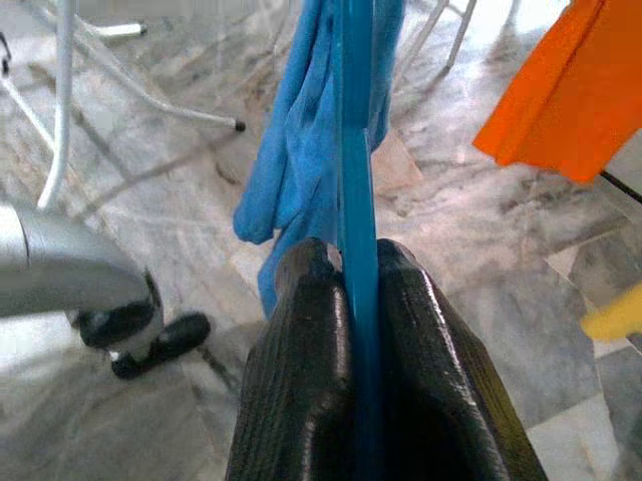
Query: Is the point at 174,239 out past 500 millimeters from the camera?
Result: yes
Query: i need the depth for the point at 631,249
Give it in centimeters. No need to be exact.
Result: 98 centimeters
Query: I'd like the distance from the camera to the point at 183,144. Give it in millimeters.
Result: 1006 millimeters
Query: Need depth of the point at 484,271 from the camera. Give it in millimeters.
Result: 915 millimeters
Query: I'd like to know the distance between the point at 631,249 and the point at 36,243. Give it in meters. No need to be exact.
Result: 1.18 meters
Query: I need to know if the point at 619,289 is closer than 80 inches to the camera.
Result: yes
